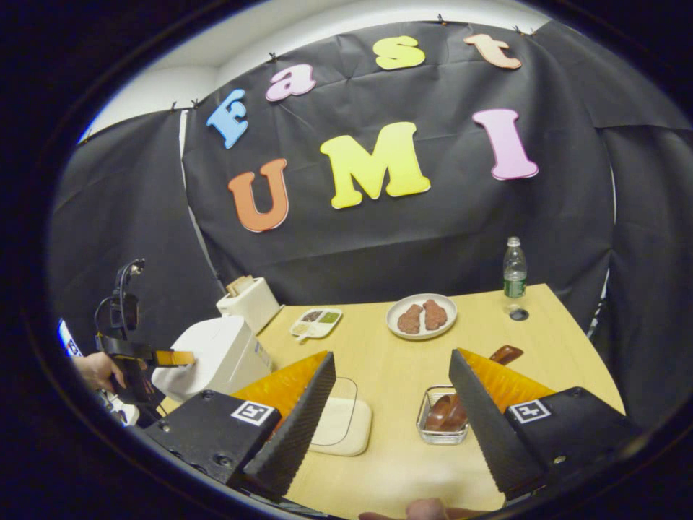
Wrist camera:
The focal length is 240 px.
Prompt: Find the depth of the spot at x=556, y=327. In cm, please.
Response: 35.8 centimetres.

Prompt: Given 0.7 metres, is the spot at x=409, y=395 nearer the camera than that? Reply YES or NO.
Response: YES.

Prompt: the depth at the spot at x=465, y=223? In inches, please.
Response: 27.7 inches.

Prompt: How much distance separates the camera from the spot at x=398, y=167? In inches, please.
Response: 29.1 inches.

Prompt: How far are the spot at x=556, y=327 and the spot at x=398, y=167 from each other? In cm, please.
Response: 74.0 centimetres.

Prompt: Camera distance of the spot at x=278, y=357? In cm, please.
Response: 62.0 centimetres.

